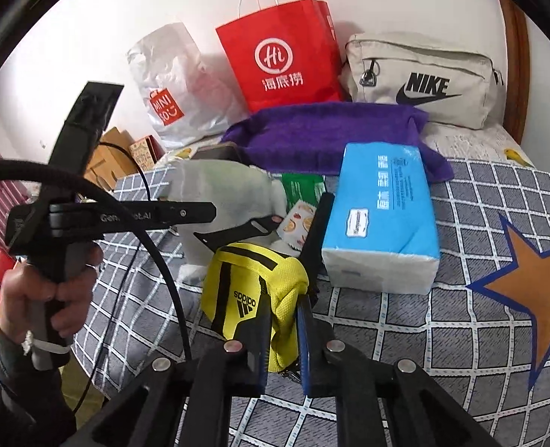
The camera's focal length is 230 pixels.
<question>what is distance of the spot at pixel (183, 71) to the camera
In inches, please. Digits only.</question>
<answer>16.1</answer>
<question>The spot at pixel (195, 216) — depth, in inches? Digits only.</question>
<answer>6.8</answer>
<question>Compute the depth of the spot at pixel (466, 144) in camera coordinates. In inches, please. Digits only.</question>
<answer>11.1</answer>
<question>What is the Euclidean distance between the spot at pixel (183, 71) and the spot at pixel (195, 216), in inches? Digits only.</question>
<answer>17.3</answer>
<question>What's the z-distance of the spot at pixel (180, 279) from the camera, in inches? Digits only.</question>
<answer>9.6</answer>
